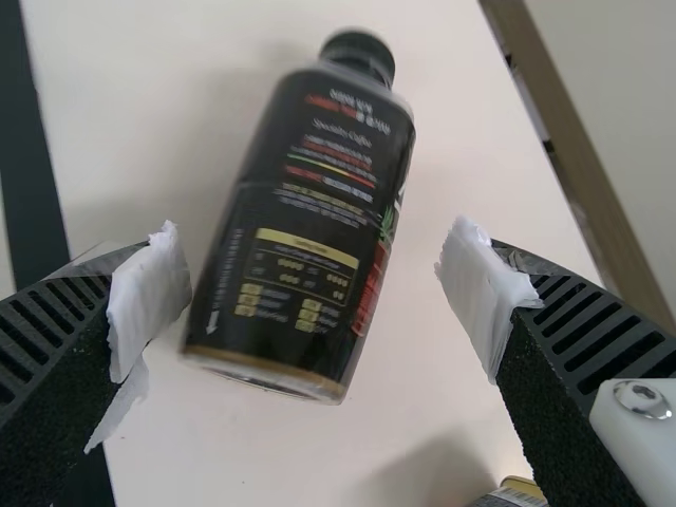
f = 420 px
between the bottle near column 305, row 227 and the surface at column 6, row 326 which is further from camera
the bottle near column 305, row 227

